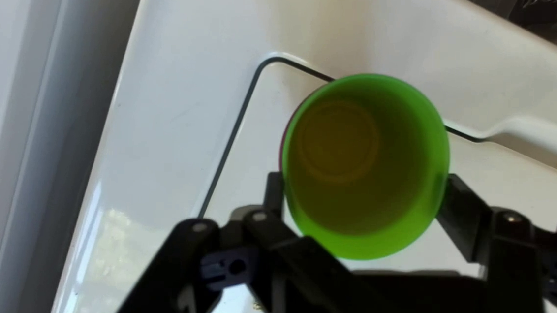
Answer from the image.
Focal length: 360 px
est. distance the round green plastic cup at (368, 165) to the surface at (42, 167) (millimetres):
291
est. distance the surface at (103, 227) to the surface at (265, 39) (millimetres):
188
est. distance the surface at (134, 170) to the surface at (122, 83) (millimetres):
63
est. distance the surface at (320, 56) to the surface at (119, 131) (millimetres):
151
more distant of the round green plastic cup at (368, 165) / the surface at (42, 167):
surface at (42, 167)
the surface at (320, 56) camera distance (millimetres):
250
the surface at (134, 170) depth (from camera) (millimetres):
271
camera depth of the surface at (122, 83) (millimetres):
249
